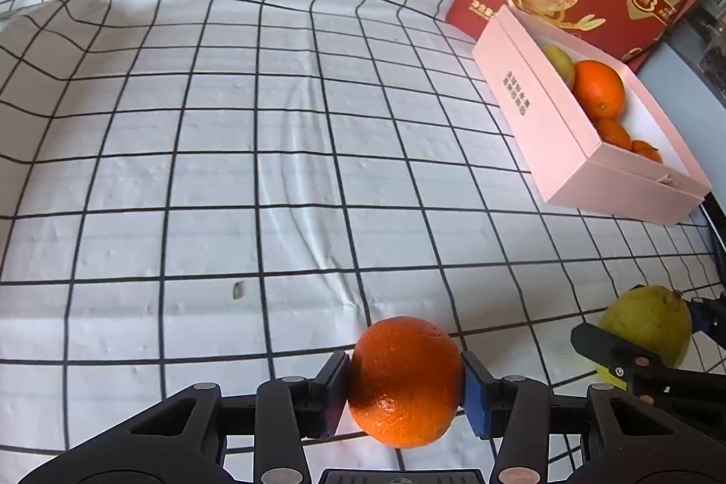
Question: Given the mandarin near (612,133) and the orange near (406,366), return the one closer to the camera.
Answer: The orange is closer to the camera.

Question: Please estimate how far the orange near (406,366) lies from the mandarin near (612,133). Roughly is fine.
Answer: ~33 cm

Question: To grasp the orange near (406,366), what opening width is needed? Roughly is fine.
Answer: The orange near (406,366): about 4 cm.

